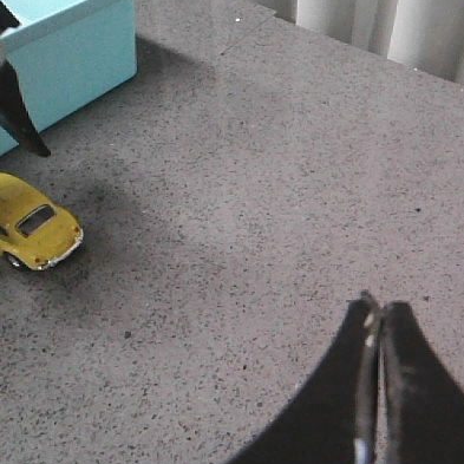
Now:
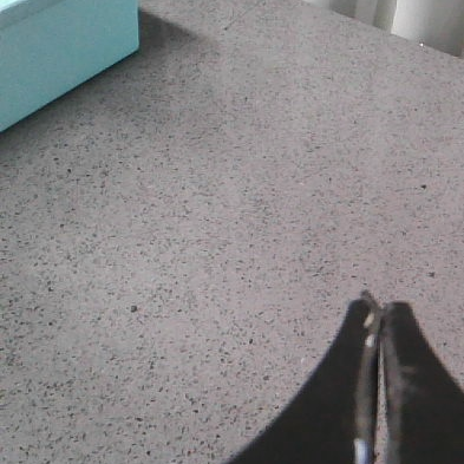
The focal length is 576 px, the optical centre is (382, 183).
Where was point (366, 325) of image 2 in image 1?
on the gripper
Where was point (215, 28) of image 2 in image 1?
[212, 54]
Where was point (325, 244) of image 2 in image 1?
[319, 269]
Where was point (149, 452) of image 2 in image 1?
out of view
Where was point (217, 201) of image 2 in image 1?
[212, 225]
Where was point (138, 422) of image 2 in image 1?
[131, 450]
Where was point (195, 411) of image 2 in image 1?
[188, 438]
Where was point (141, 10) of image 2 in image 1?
[138, 36]
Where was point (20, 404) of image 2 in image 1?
[12, 432]
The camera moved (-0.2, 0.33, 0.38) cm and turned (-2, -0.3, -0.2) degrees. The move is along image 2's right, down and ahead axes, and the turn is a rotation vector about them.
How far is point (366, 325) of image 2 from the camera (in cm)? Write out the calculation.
In image 1: it moves with the camera, so can't triangulate
Depth by eye ~ 10.0 cm
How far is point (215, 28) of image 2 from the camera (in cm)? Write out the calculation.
In image 1: (212, 54)
Lens distortion: small
Without the rotation = (212, 54) rotated by (2, 0.3, 0.2) degrees = (214, 32)
Parallax in y = 32 - 28 = 4 px, too small to triangulate
Depth by eye ~ 61.2 cm
